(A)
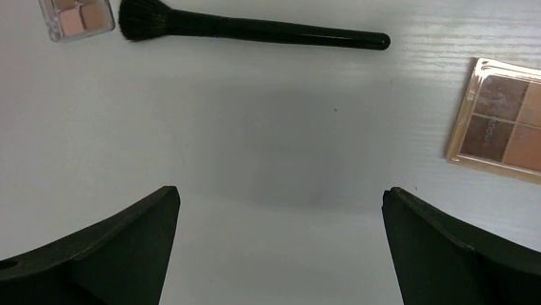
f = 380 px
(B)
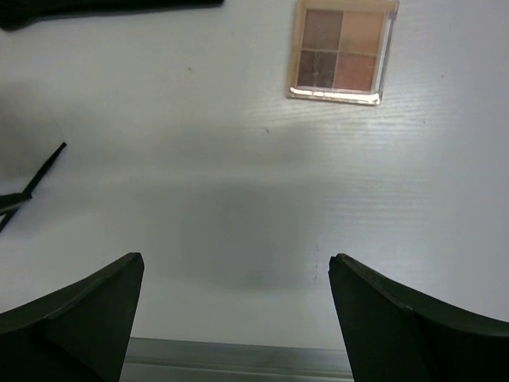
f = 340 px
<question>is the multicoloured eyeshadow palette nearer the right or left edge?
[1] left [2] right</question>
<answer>[2]</answer>
